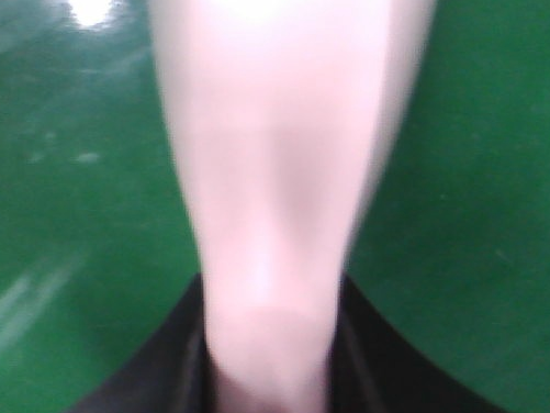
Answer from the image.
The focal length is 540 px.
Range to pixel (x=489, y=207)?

About 6 inches

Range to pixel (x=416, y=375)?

About 3 inches

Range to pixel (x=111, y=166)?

About 6 inches

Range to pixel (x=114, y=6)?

About 5 inches

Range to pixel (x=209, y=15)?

About 5 inches

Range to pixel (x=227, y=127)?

About 5 inches

